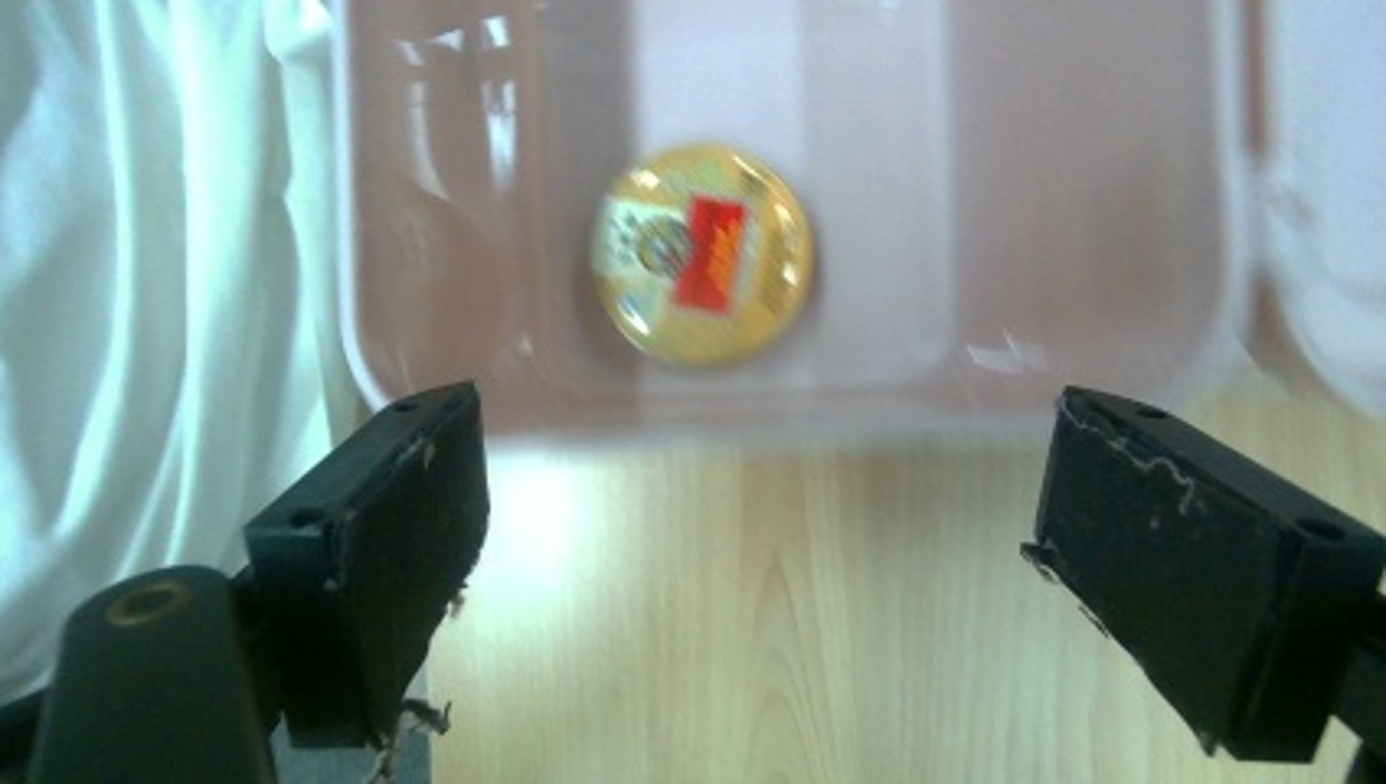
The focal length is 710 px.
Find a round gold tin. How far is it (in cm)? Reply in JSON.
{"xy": [704, 253], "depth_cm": 24.0}
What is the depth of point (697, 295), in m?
0.241
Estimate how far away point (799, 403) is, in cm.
24.8
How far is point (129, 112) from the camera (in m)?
0.216
